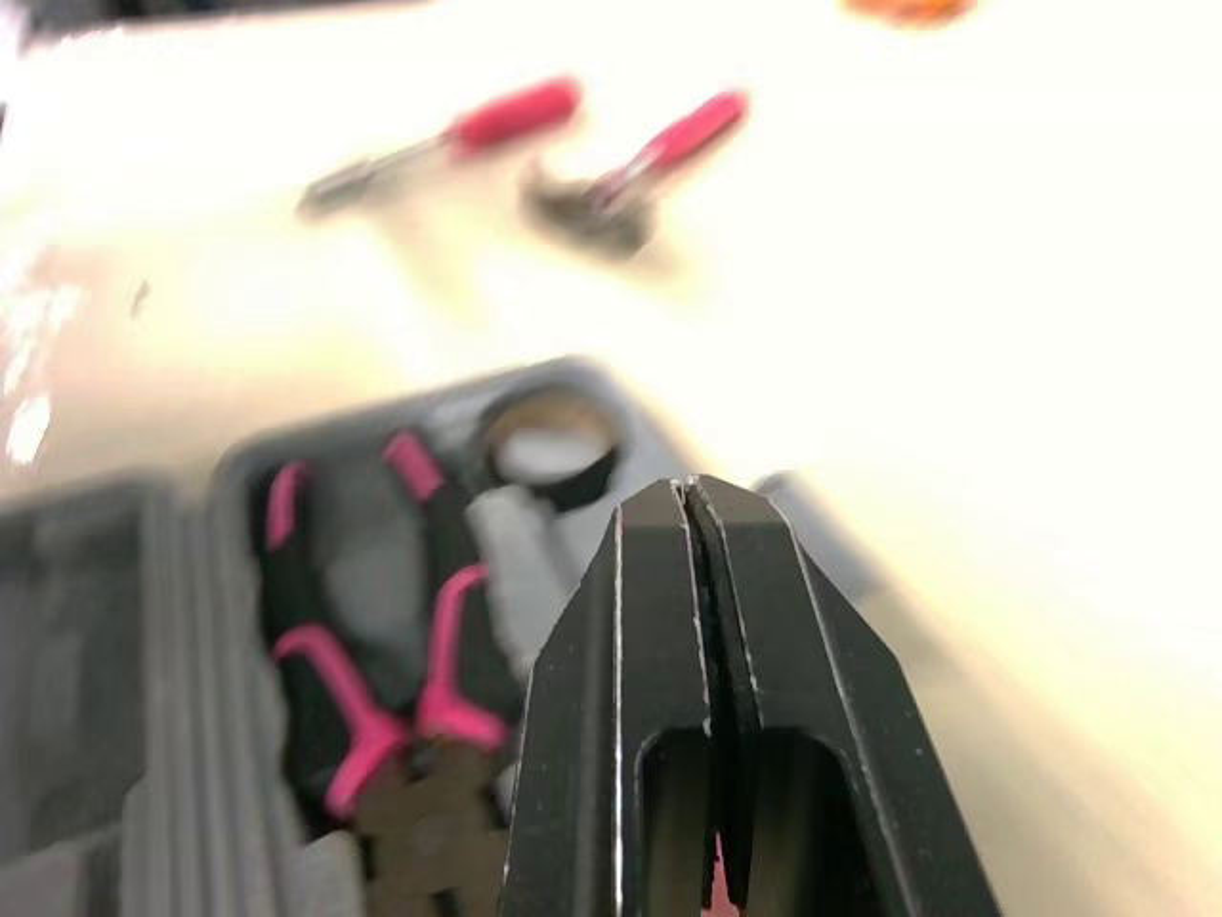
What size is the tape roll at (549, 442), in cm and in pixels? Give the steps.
Real span ≈ 4.3 cm
Endpoints: (482, 416), (616, 468)
Span in the image = √((616 − 482)² + (468 − 416)²) = 144 px
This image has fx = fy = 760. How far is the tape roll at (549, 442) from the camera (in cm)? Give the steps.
Distance = focal length × real span / span in the image = 760 × 4.3 / 144 = 22.7 cm
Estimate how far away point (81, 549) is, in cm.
19.9
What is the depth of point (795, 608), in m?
0.066
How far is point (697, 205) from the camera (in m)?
0.355
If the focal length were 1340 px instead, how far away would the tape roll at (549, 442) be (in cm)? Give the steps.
Distance = focal length × real span / span in the image = 1340 × 4.3 / 144 = 40.0 cm
